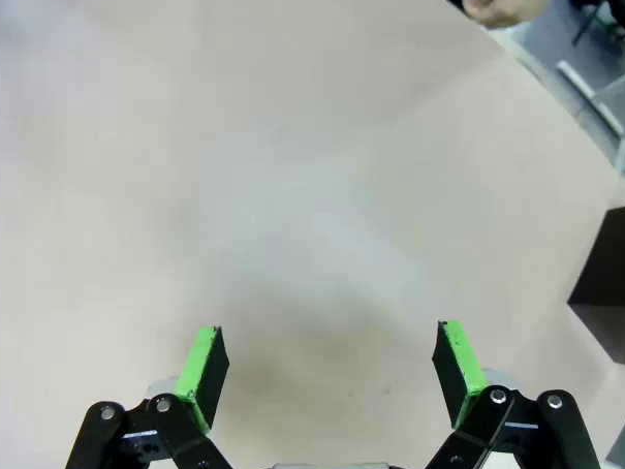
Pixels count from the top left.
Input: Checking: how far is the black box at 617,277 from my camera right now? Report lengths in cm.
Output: 23.0 cm
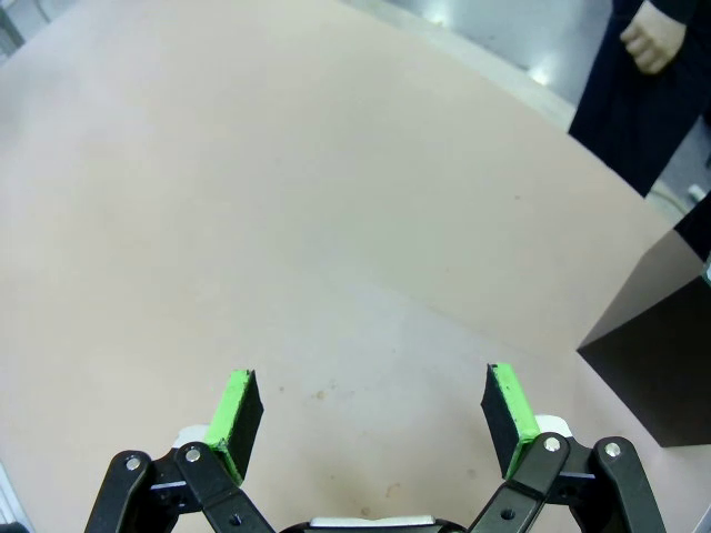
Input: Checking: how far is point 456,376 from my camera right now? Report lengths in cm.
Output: 25.3 cm
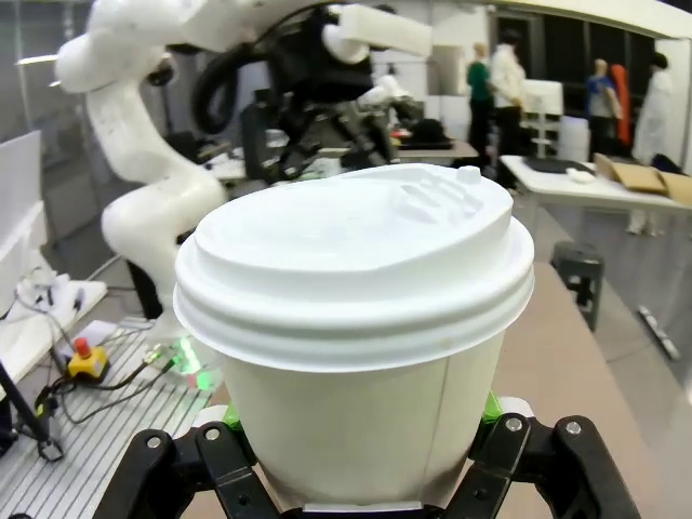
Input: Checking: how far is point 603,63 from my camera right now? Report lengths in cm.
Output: 374.7 cm
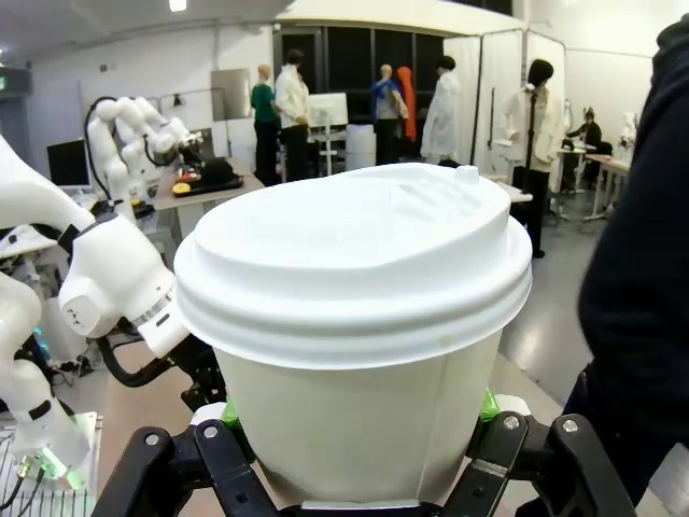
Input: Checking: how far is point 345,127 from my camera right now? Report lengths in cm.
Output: 511.0 cm
